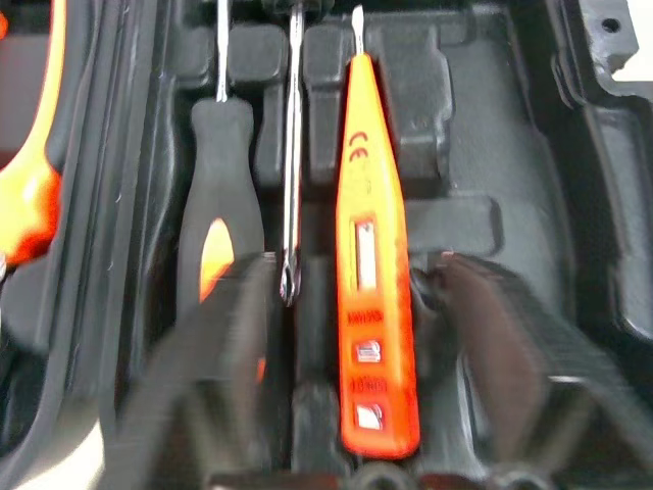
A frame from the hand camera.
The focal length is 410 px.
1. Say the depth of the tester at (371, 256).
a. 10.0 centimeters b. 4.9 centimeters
a
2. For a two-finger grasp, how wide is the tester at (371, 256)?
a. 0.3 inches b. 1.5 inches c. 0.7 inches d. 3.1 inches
c
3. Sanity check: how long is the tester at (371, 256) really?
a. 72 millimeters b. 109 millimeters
b
